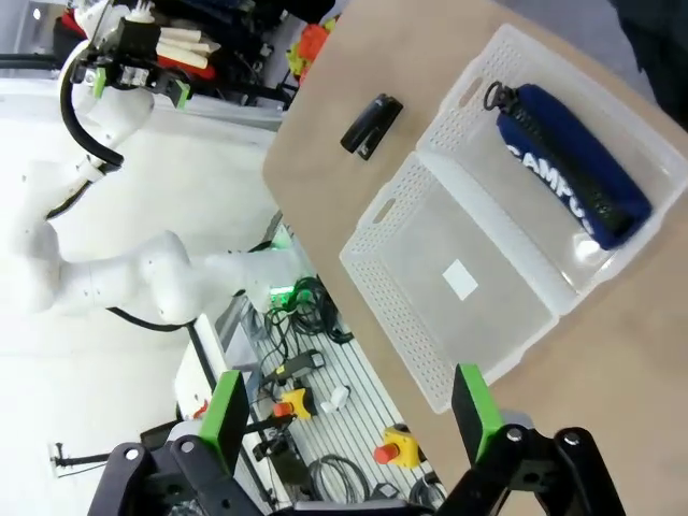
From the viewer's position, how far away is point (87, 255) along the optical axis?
1.792 m

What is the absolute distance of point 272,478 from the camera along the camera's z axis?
102.3 cm

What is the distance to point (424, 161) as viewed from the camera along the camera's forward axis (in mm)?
494

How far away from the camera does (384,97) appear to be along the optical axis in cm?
59.5

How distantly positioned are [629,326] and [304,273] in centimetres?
78.8

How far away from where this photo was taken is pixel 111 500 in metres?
0.071

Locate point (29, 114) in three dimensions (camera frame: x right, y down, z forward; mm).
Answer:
(-1386, -656, 1213)

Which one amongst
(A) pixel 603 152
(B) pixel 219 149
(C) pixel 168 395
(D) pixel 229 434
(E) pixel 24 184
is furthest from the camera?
(C) pixel 168 395

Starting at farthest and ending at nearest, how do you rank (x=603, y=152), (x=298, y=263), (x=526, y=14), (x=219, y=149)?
(x=219, y=149) > (x=526, y=14) > (x=298, y=263) > (x=603, y=152)

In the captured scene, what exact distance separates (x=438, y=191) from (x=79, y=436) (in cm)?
282.9

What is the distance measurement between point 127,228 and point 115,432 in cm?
155.3

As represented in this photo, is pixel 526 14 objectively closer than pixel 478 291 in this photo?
No

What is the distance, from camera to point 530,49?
0.395m

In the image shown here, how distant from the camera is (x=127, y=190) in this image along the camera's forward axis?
5.630ft

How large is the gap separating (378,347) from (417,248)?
0.617ft

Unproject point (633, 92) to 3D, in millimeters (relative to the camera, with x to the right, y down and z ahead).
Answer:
(340, -201, 336)

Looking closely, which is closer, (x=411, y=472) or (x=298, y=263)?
(x=411, y=472)

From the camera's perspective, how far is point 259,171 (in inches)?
83.19

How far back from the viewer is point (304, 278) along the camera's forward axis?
0.994 meters

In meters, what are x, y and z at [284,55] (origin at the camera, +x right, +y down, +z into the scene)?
(-0.437, -1.502, 2.514)

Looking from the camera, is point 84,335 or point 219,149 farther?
point 84,335

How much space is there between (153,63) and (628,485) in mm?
771

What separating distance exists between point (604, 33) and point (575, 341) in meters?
1.242
